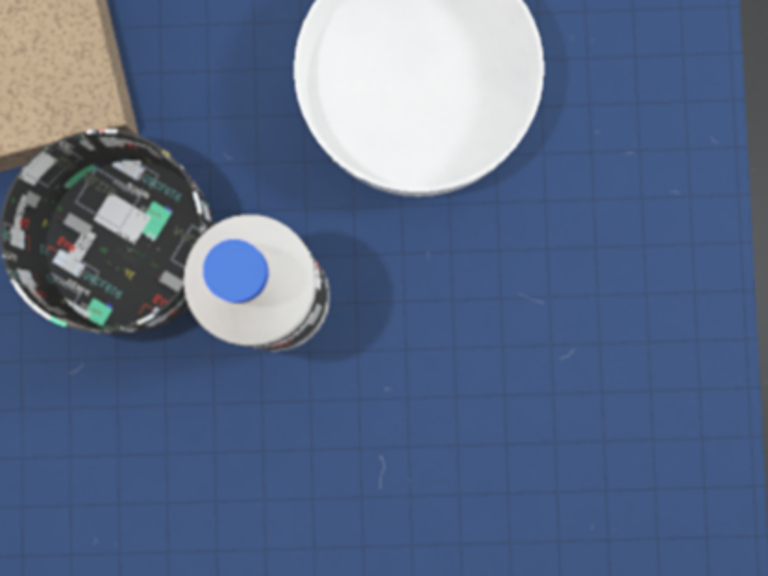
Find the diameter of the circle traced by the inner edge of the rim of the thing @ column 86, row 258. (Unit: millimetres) 111 mm
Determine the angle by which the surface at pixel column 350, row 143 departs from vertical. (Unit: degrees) 90 deg
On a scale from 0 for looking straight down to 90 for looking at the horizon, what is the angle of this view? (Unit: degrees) 5 deg
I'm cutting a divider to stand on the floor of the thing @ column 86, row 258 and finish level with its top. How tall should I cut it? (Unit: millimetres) 62 mm
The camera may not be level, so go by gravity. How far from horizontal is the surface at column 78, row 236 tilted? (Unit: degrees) 0 deg
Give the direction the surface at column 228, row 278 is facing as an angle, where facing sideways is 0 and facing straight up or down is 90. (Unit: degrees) 90 deg
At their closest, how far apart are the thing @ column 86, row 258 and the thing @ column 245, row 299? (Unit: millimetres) 4 mm
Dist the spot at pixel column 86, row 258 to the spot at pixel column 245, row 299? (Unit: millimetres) 196 mm
